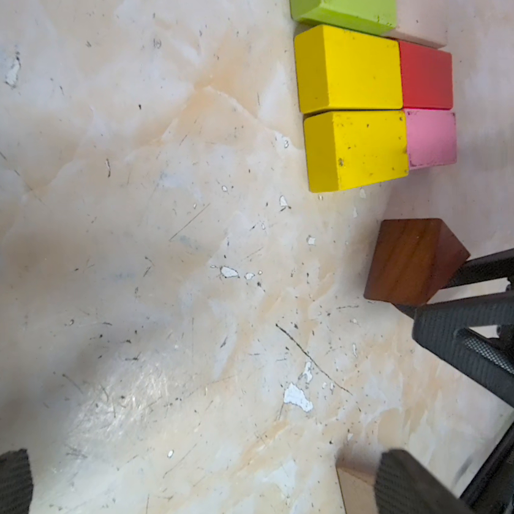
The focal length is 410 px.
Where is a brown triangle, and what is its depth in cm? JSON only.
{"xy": [409, 261], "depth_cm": 19.5}
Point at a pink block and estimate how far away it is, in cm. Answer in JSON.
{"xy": [432, 140], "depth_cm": 22.0}
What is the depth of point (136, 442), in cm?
12.8
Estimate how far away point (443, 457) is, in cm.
27.1
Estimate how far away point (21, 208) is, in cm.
10.5
